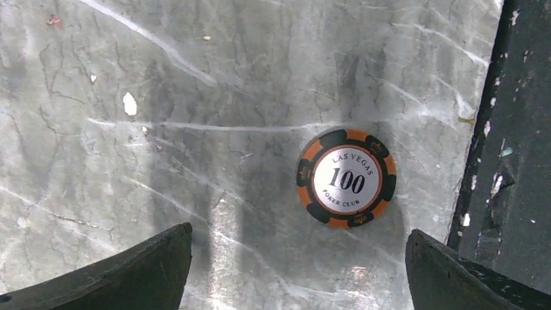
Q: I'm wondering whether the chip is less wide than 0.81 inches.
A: No.
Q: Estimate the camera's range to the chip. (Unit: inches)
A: About 5.9 inches.
